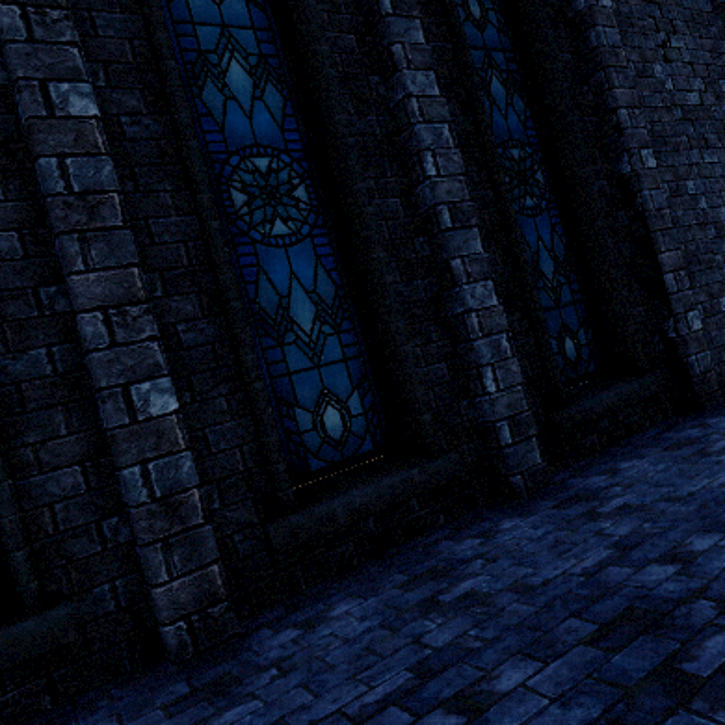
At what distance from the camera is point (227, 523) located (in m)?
4.08

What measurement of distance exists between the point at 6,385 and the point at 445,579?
293 centimetres

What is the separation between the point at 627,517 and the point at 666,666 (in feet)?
5.96

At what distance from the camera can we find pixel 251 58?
506cm

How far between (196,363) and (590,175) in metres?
4.82

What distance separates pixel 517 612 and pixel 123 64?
4376mm

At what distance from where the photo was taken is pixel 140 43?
4.34 m

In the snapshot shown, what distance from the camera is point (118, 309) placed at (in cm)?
370

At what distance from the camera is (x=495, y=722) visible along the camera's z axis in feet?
7.15

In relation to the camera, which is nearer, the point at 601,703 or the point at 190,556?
the point at 601,703

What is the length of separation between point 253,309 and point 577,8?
17.8ft

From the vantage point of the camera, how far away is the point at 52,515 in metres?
3.57

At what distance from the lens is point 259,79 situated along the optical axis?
506cm

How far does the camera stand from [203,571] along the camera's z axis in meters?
3.69

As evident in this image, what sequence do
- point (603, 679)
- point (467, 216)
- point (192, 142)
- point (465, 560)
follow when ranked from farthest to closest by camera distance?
point (467, 216)
point (192, 142)
point (465, 560)
point (603, 679)

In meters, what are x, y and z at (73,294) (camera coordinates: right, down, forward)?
(-1.75, -0.41, 3.61)

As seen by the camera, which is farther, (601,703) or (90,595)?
(90,595)

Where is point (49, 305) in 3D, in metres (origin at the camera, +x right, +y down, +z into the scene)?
(-1.97, -0.35, 3.76)

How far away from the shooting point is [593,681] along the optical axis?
2.26m

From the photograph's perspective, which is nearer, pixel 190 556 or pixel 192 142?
pixel 190 556

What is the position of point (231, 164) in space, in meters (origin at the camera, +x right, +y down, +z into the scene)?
(-1.05, -1.58, 4.80)

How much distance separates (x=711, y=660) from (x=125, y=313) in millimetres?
3467

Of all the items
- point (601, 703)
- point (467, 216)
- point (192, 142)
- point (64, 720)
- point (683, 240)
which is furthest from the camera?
point (683, 240)
